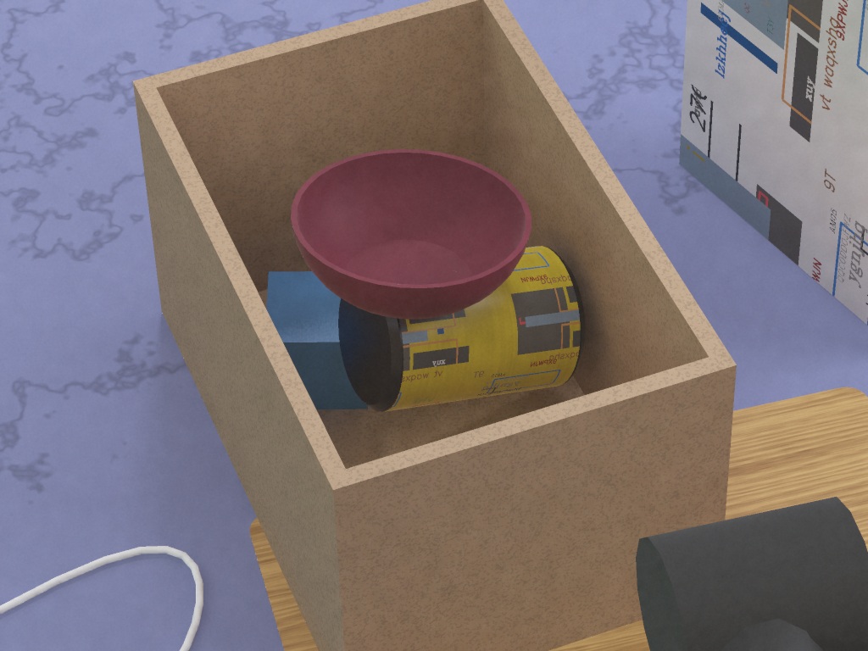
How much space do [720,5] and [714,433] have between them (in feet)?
0.99

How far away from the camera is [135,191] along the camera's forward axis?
173.2cm

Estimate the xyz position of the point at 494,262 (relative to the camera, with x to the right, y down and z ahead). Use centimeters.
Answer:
(3.0, -3.2, 150.2)

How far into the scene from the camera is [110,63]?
1811 millimetres

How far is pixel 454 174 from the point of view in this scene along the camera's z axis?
5.012ft

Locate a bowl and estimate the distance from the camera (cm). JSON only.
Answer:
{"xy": [410, 231], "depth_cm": 153.1}

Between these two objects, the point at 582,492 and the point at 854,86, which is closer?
the point at 582,492

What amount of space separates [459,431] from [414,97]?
7.14 inches

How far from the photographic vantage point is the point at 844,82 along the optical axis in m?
1.56

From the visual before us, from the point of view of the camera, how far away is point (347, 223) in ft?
4.99

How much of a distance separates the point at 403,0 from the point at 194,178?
1.282ft

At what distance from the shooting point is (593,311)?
1.55 metres

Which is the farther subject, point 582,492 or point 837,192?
point 837,192

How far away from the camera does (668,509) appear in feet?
4.76

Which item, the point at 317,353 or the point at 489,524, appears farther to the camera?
the point at 317,353

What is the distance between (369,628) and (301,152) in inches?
11.85

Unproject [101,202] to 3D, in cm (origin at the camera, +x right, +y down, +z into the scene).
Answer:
(-19.2, -7.1, 172.6)

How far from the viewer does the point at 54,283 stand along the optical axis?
5.517 ft
